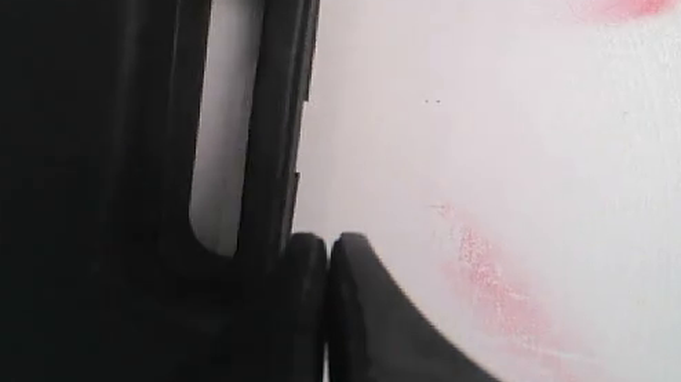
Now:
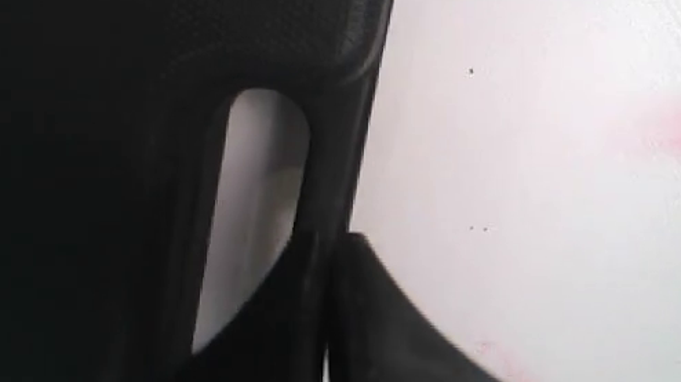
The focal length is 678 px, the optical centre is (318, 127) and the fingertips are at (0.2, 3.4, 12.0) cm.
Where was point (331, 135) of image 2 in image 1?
out of view
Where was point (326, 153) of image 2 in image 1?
[274, 6]
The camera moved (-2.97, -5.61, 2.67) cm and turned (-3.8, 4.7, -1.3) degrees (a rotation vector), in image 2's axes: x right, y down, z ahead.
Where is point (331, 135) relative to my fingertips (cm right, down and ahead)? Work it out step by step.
Match in image 1: out of view, so can't triangulate
Depth ≈ 16.8 cm
Right of the camera = (x − centre x) × depth ÷ focal length = (331 − 318) × 16.8 ÷ 678 = 0.3 cm
Down from the camera = (y − centre y) × depth ÷ focal length = (135 − 127) × 16.8 ÷ 678 = 0.2 cm
From the fingertips = (right, down, depth) − fingertips = (0.3, 0.2, 16.8) − (0.2, 3.4, 12.0) = (0.1, -3.2, 4.8) cm
Is that point where the fingertips would close? no
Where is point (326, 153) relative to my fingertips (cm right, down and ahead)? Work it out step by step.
Match in image 1: (274, 6)
Lens distortion: small
Corrected for the turn = (274, 6) rotated by (3.8, -4.7, 1.3) degrees = (220, -44)
Disparity in y = -44 − 153 = -197 px
Pixels from centre = -44 − 127 = -171 px
Depth = (focal length × move down − pixels from centre × move ahead) ÷ disparity = (678 × (-5.61) − (-171) × 2.67) ÷ (-197) = (-3803.58 − (-456.57)) ÷ (-197) = -3347.01 ÷ (-197) = 17.0 cm
Right of the camera = (x − centre x) × depth ÷ focal length = (326 − 318) × 17.0 ÷ 678 = 0.2 cm
Down from the camera = (y − centre y) × depth ÷ focal length = (153 − 127) × 17.0 ÷ 678 = 0.7 cm
From the fingertips = (right, down, depth) − fingertips = (0.2, 0.7, 17.0) − (0.2, 3.4, 12.0) = (0.0, -2.7, 5.0) cm
Is that point where the fingertips would close? no
